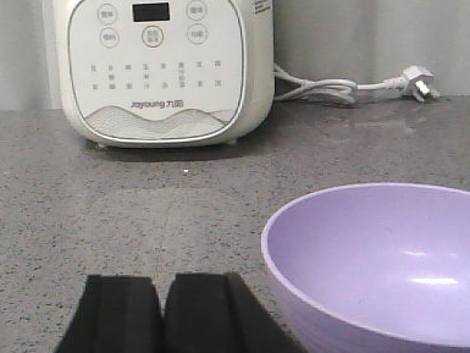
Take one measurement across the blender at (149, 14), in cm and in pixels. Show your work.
Actual size ~ 18.8 cm
Opposite edges: (53, 16), (271, 12)
Apparent size = sqrt((271 - 53)**2 + (16 - 12)**2) = 218 px
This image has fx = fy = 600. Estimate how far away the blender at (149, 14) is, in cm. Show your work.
Distance = focal length * actual size / apparent size = 600 * 18.8 / 218 = 51.7 cm
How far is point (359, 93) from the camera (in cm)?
65.5
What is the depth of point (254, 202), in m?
0.45
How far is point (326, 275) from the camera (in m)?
0.31
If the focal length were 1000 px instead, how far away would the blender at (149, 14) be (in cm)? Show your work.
Distance = focal length * actual size / apparent size = 1000 * 18.8 / 218 = 86.2 cm
